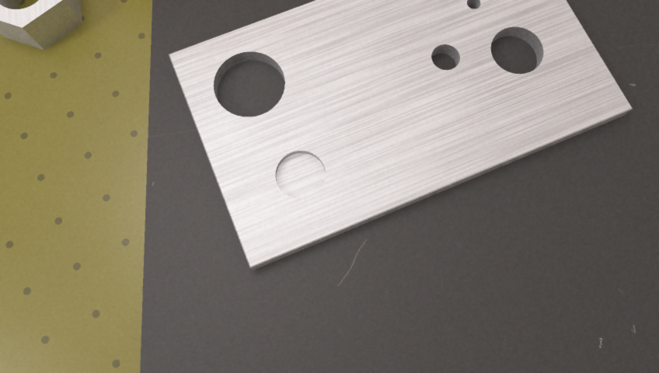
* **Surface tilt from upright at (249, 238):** 90 deg
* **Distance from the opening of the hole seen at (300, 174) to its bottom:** 4 mm
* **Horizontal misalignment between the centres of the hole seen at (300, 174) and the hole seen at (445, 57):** 88 mm
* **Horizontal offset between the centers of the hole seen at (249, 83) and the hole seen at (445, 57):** 92 mm
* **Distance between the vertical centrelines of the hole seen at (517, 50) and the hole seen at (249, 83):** 126 mm
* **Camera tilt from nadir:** 15 deg
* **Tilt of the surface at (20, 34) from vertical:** 0 deg
